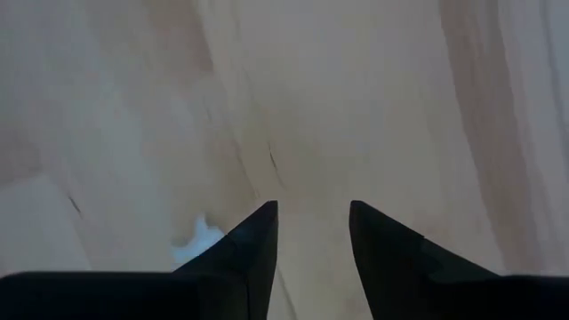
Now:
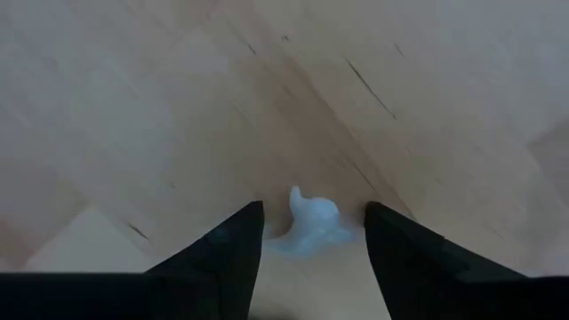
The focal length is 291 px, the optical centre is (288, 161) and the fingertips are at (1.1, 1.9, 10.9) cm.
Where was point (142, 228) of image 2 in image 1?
[79, 203]
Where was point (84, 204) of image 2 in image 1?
[37, 171]
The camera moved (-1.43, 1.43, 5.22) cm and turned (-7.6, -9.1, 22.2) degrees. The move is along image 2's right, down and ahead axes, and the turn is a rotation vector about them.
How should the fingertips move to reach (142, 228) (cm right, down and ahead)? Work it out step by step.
In image 1: (79, 203)
Lens distortion: too large to triangulate
Depth by eye ≈ 10.9 cm
Right of the camera = (x − centre x) × depth / focal length = (142 − 288) × 10.9 / 291 = -5.5 cm
Down from the camera = (y − centre y) × depth / focal length = (228 − 161) × 10.9 / 291 = 2.5 cm
From the fingertips = (right, down, depth) − fingertips = (-5.5, 2.5, 10.9) − (1.1, 1.9, 10.9) = (-6.6, 0.6, 0.0) cm
Between the fingers? no
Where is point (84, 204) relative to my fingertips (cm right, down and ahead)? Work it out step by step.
In image 1: (37, 171)
Lens distortion: small
With the camera's turn undone = (37, 171) rotated by (7.6, 9.1, -22.2) degrees = (123, 209)
Disparity in x = 123 − 84 = 39 px
Pixels from centre = 123 − 288 = -165 px
Depth = (focal length × move right − pixels from centre × move ahead) / disparity = (291 × (-1.43) − (-165) × 5.22) / 39 = (-416.13 − (-861.3)) / 39 = 445.17 / 39 = 11.4 cm
Right of the camera = (x − centre x) × depth / focal length = (84 − 288) × 11.4 / 291 = -8.0 cm
Down from the camera = (y − centre y) × depth / focal length = (204 − 161) × 11.4 / 291 = 1.7 cm
From the fingertips = (right, down, depth) − fingertips = (-8.0, 1.7, 11.4) − (1.1, 1.9, 10.9) = (-9.1, -0.2, 0.5) cm
Between the fingers? no
